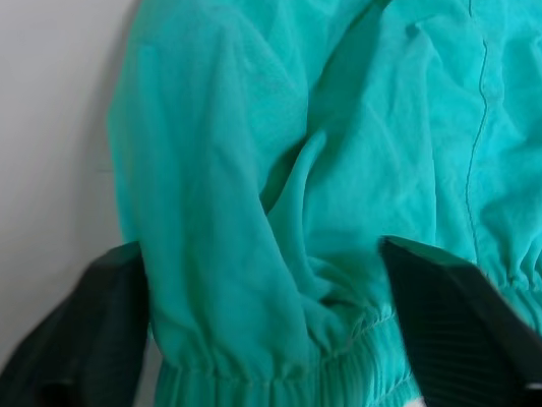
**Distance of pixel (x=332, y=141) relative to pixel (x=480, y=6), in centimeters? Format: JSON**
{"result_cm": 8.4}

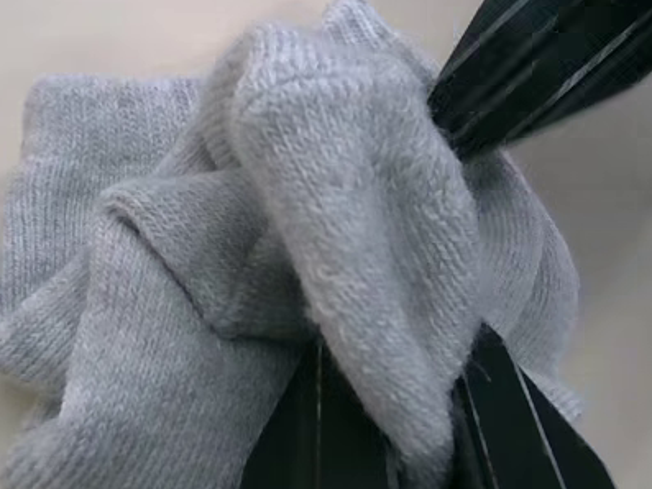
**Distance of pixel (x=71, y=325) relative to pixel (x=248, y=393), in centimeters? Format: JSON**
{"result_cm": 2.5}

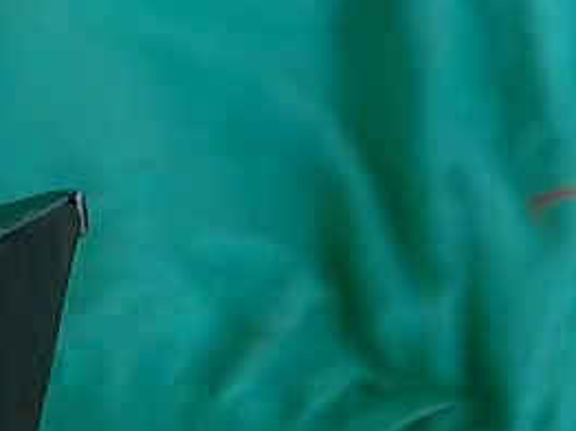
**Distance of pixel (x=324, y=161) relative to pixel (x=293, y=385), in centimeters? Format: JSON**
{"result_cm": 4.5}

